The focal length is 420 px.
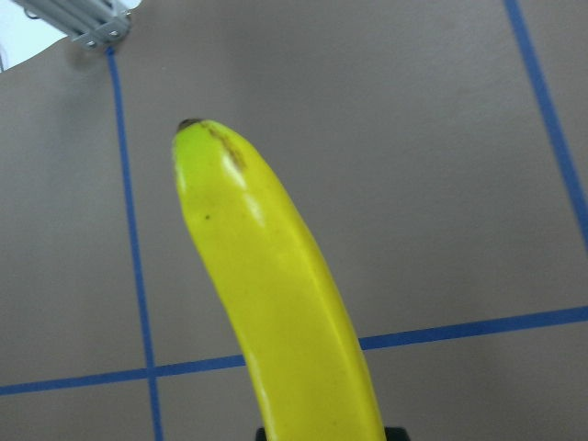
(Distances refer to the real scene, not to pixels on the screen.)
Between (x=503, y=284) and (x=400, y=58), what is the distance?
0.676 feet

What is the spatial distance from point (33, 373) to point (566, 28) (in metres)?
0.610

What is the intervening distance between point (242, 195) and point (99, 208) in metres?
0.375

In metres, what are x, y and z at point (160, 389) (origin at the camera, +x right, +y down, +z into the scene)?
(-0.130, 0.164, 0.409)

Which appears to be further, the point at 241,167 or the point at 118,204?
the point at 118,204

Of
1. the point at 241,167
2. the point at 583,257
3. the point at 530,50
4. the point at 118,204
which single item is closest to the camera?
the point at 241,167

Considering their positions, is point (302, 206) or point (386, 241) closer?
point (386, 241)

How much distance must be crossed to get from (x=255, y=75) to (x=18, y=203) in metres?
0.333

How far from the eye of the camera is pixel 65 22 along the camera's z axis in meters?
0.447

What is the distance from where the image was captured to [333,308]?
0.447 feet

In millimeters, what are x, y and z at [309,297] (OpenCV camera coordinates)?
(5, 25, 137)

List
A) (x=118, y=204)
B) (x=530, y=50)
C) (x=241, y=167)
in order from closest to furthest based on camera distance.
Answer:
(x=241, y=167) → (x=530, y=50) → (x=118, y=204)

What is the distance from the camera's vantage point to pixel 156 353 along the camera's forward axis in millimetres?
416

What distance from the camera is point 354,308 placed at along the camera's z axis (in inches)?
13.97

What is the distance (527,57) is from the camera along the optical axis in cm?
33.2

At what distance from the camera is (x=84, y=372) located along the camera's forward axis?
0.445 m

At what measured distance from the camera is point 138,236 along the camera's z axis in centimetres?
44.2

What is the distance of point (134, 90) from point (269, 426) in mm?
428

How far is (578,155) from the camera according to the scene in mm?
311

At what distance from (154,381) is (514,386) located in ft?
1.036

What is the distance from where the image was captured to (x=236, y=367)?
0.385 m

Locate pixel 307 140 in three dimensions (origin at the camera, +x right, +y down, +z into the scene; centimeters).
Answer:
(1.2, -7.3, 38.9)

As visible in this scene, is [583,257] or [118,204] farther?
[118,204]
